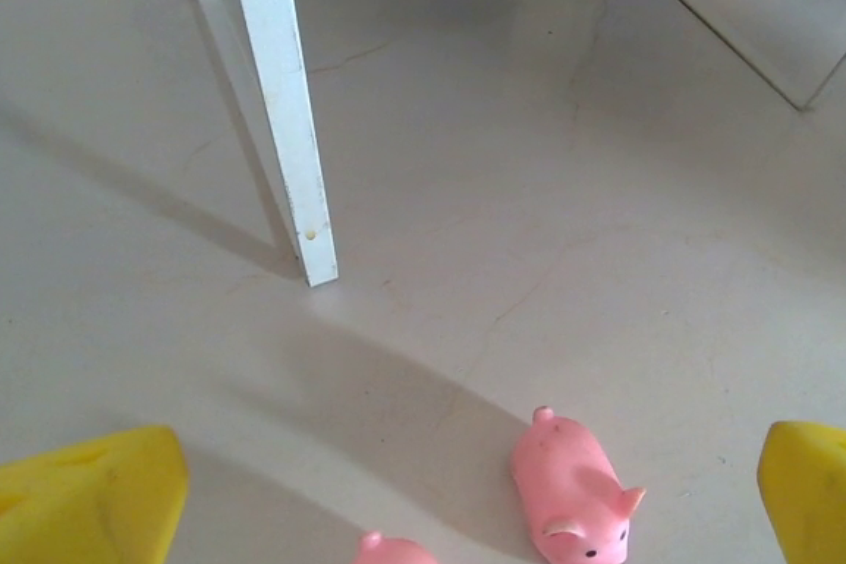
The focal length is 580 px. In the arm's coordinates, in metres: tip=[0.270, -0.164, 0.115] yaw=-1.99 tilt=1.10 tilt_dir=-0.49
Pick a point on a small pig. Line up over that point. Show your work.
Small pig: pixel (575, 503)
Going straight down, the gripper lands at: (432, 544)
Offset right in the image ~ 0.040 m
Offset up in the image ~ 0.010 m
Image right, in the arm's axes = (cos(yaw), sin(yaw)) = (cos(-1.99), sin(-1.99)) = (-0.407, -0.913)
Image up, in the arm's axes = (-sin(yaw), cos(yaw)) = (0.913, -0.407)
Move = offset right * image right + offset up * image up = 0.040 * (-0.407, -0.913) + 0.010 * (0.913, -0.407) = (-0.007, -0.041) m
Target = tip + move = (0.270, -0.164) + (-0.007, -0.041) = (0.263, -0.205) m
Distance to move = sqrt((-0.007)**2 + (-0.041)**2) = 0.042 m
Lined up before moving (within 0.02 m)? 0.042 >= 0.02, so no
